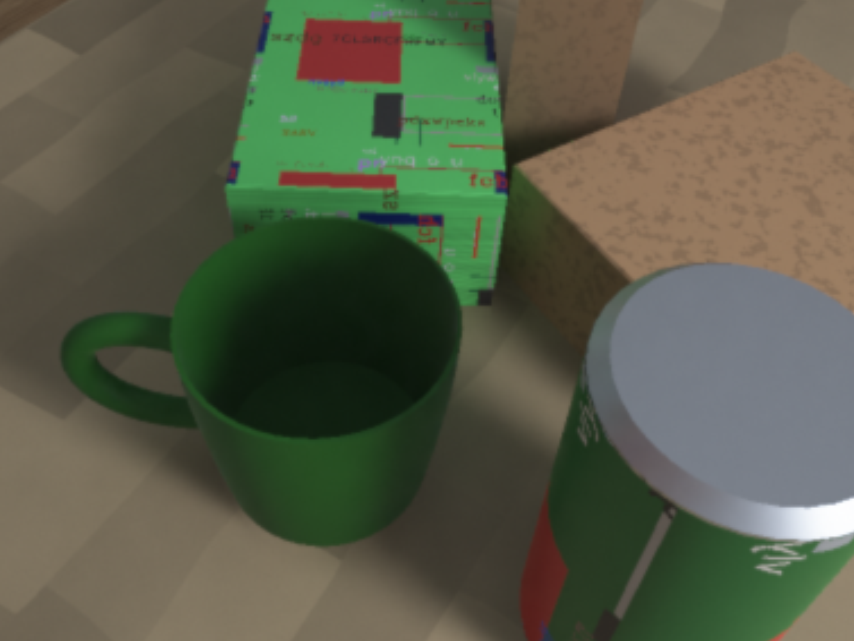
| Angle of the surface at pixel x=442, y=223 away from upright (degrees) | 0 deg |
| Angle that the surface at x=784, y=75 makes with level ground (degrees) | 0 deg |
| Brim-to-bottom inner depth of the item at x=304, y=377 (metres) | 0.064 meters |
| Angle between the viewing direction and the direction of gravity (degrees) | 39 deg |
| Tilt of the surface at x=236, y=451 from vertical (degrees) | 4 deg |
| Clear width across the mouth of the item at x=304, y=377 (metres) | 0.076 meters |
